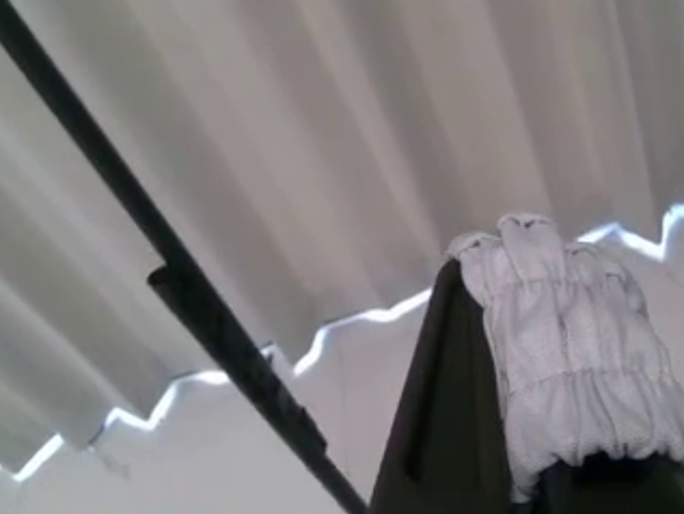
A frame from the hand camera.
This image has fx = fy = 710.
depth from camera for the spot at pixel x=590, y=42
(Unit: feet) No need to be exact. around 4 feet
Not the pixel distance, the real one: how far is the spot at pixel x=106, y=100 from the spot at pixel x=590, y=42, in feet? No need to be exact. around 3 feet
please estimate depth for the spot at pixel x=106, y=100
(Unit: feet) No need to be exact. around 4 feet
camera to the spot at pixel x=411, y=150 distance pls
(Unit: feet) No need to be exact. around 4 feet
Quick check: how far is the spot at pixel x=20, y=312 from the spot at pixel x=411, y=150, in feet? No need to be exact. around 3 feet
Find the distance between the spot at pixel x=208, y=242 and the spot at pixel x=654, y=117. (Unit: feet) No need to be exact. around 3 feet
